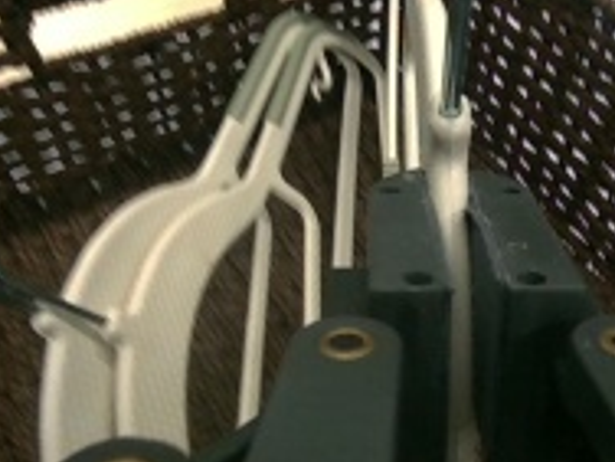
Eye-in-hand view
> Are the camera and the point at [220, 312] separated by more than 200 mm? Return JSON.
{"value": true}
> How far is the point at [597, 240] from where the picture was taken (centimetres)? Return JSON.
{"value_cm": 29.4}
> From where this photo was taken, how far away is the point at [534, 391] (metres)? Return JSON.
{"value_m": 0.078}
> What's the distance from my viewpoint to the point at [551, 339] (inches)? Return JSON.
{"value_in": 3.0}
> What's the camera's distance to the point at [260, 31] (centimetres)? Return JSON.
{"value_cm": 32.6}
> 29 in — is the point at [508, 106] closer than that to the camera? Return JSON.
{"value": true}
